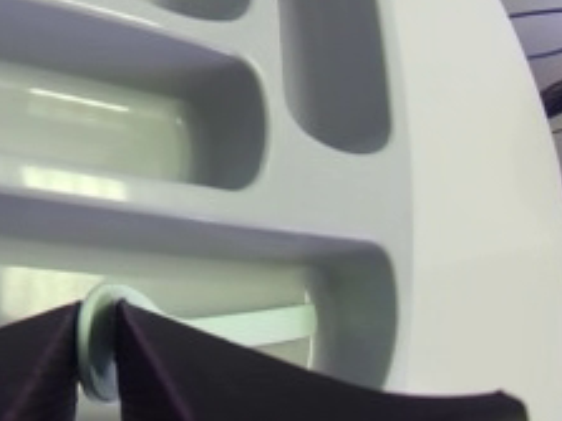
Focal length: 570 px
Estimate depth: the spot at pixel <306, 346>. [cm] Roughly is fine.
about 21 centimetres
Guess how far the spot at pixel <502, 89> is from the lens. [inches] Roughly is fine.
about 16 inches
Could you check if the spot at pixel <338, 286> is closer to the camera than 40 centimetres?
yes
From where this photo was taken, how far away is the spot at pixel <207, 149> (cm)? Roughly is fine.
about 19 centimetres
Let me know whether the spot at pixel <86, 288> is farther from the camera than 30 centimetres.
no
